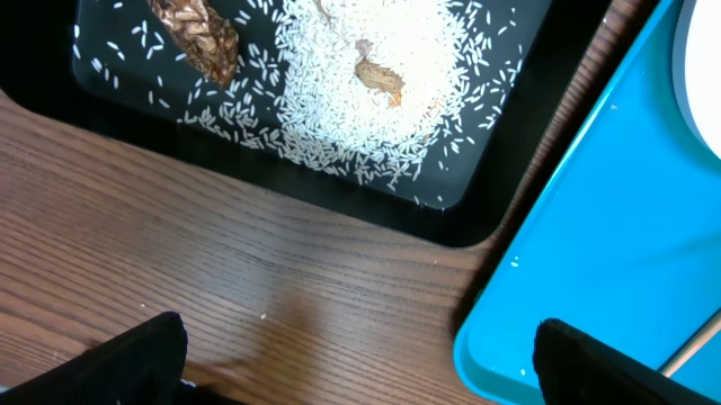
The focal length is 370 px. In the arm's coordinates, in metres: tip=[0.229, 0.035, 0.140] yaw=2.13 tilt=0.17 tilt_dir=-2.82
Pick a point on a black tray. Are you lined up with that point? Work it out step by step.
Black tray: at (41, 80)
Where the gripper would land: (351, 199)
Error right in the picture ~ -0.163 m
Error up in the picture ~ 0.066 m
Picture right, in the arm's axes = (cos(yaw), sin(yaw)) = (cos(2.13), sin(2.13)) = (-0.531, 0.848)
Picture up, in the arm's axes = (-sin(yaw), cos(yaw)) = (-0.848, -0.531)
Move = error right * picture right + error up * picture up = -0.163 * (-0.531, 0.848) + 0.066 * (-0.848, -0.531) = (0.031, -0.173) m
Target = tip + move = (0.229, 0.035) + (0.031, -0.173) = (0.260, -0.138) m
Distance to move = sqrt(0.031**2 + (-0.173)**2) = 0.176 m
Lined up (within 0.02 m)? 0.176 >= 0.02, so no
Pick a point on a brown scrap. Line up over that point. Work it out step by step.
Brown scrap: at (204, 35)
Where the gripper would land: (351, 199)
Error right in the picture ~ -0.075 m
Error up in the picture ~ 0.088 m
Picture right, in the arm's axes = (cos(yaw), sin(yaw)) = (cos(2.13), sin(2.13)) = (-0.531, 0.848)
Picture up, in the arm's axes = (-sin(yaw), cos(yaw)) = (-0.848, -0.531)
Move = error right * picture right + error up * picture up = -0.075 * (-0.531, 0.848) + 0.088 * (-0.848, -0.531) = (-0.035, -0.110) m
Target = tip + move = (0.229, 0.035) + (-0.035, -0.110) = (0.194, -0.075) m
Distance to move = sqrt((-0.035)**2 + (-0.110)**2) = 0.115 m
Lined up before the move (within 0.02 m)? 0.115 >= 0.02, so no
